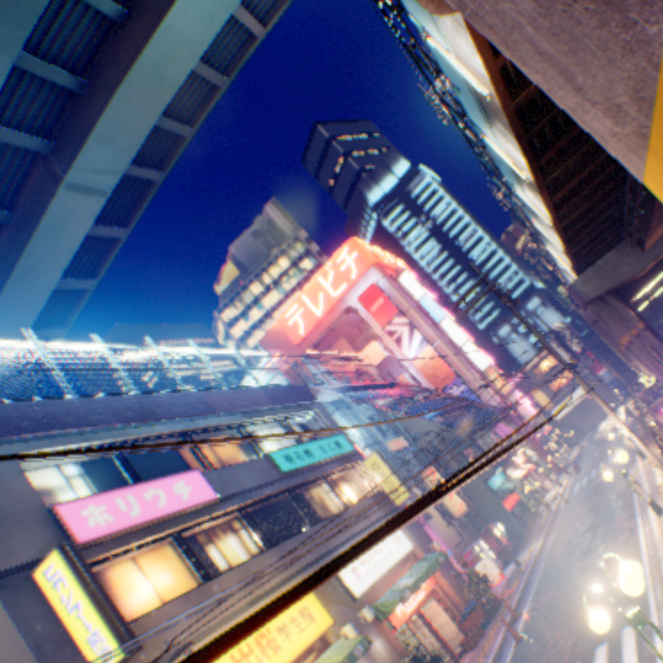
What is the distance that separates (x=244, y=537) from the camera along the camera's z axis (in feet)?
56.6

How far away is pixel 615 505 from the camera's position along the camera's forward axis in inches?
858

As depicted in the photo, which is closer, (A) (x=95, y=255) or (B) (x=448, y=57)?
(B) (x=448, y=57)

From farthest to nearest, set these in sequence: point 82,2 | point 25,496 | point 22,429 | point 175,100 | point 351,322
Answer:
1. point 351,322
2. point 175,100
3. point 82,2
4. point 22,429
5. point 25,496

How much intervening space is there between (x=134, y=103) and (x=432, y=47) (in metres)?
15.7

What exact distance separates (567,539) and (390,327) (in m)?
37.4

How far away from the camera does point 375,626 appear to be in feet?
56.7

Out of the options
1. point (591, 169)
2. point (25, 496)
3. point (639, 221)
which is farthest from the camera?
point (639, 221)

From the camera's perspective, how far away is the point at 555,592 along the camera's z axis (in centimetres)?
1763

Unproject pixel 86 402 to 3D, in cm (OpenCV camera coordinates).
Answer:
(-638, 203, 1653)

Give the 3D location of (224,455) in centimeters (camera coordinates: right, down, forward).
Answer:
(-341, 430, 1978)

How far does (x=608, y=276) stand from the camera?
2984 centimetres

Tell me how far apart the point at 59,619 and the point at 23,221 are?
61.6ft

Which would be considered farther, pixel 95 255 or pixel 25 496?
pixel 95 255

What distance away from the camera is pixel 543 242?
97.9 ft

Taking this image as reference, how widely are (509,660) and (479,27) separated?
16592mm

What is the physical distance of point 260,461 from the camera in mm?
19714

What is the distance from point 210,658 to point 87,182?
86.7 feet

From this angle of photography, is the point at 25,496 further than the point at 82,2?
No

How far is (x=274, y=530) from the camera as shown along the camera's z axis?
18.4 meters

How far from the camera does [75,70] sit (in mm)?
23357

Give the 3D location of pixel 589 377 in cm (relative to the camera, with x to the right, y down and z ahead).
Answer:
(3563, 642, 7311)

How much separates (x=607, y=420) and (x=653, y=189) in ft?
231
